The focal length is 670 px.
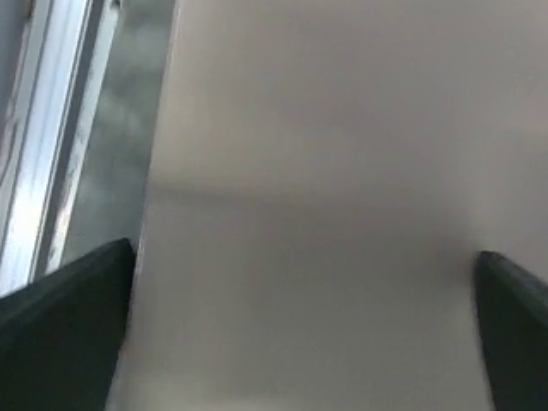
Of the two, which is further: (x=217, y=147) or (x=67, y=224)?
(x=67, y=224)

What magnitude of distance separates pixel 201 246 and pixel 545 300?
0.073m

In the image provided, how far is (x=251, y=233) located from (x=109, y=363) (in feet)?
0.128

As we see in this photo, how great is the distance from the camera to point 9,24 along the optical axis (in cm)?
18.1

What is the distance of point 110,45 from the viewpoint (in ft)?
0.510

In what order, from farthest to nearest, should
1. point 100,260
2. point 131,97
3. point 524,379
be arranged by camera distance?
point 131,97 → point 100,260 → point 524,379

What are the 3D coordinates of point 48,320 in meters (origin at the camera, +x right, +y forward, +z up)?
(-0.035, 0.108, -0.018)

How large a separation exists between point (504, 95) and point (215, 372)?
0.289ft

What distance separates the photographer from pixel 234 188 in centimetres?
14.5

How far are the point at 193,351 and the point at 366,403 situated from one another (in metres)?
0.042

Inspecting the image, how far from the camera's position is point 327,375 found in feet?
0.506

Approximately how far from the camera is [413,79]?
0.136m

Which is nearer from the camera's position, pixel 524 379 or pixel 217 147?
pixel 524 379

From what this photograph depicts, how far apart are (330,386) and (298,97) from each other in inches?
2.60

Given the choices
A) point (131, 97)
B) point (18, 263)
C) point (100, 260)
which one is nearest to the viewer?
point (100, 260)

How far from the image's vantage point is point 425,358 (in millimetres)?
151

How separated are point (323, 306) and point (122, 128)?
0.203 ft

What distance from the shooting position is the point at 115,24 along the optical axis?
0.154 meters

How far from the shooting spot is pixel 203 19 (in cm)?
14.0

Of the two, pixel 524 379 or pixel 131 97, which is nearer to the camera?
pixel 524 379

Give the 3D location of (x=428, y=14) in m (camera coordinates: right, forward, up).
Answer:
(0.031, 0.133, 0.039)

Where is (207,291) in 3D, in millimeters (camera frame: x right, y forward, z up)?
(-15, 151, -19)

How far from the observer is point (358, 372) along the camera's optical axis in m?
0.153
